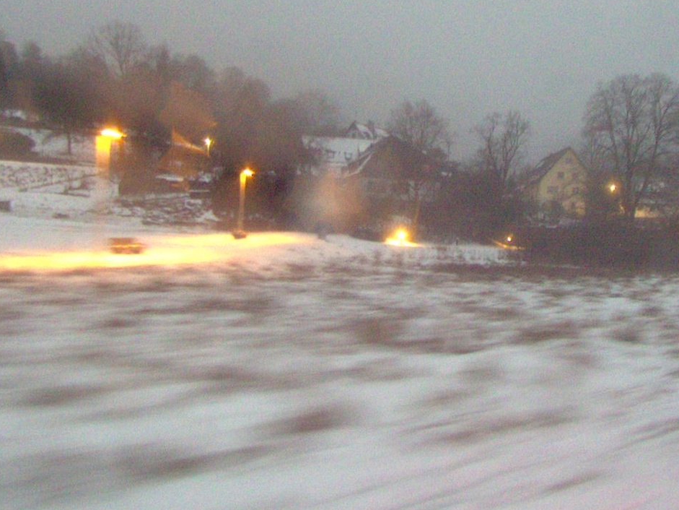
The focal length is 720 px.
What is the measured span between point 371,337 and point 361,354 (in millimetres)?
724

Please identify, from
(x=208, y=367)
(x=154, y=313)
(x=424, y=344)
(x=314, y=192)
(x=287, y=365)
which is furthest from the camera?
(x=314, y=192)

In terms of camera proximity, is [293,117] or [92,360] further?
[293,117]

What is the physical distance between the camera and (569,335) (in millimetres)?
10376

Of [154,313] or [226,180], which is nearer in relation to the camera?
[154,313]

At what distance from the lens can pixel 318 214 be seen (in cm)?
7056

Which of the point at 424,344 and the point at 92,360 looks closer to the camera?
the point at 92,360

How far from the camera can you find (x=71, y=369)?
7.19 meters

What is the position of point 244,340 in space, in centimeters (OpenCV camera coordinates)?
(-116, 101, 887)

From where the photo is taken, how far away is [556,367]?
7782mm

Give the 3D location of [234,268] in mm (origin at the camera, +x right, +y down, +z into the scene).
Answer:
(-3846, 460, 26420)

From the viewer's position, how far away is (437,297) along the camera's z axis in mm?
16632

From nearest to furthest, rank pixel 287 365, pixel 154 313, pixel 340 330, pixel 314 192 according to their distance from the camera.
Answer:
pixel 287 365, pixel 340 330, pixel 154 313, pixel 314 192

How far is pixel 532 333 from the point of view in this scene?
10009 mm

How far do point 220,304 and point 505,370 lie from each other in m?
6.64

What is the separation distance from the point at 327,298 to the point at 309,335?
624 centimetres

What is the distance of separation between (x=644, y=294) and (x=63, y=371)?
15288mm

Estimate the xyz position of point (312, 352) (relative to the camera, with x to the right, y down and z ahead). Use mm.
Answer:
(-329, 1148, 8827)

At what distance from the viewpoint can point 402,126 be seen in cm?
7103

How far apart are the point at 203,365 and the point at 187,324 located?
4033 millimetres

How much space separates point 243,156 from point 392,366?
6869cm

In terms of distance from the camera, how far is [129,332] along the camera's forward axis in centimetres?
947

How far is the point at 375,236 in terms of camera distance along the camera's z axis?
69.3 metres
